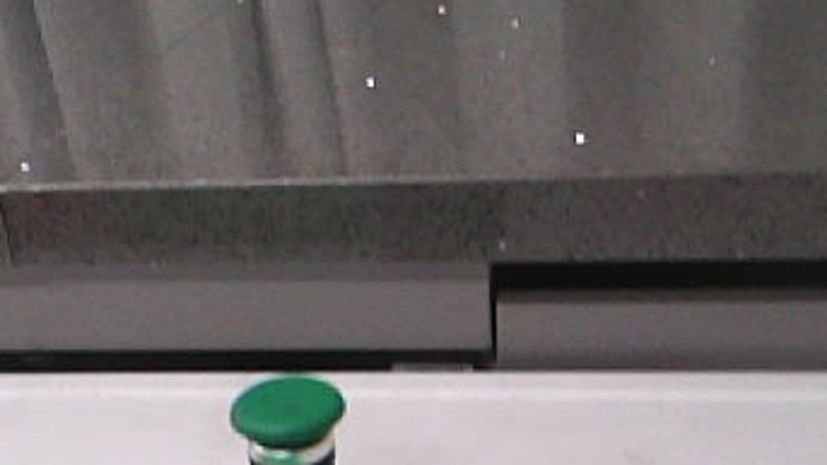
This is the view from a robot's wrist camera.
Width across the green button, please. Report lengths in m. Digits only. 0.037
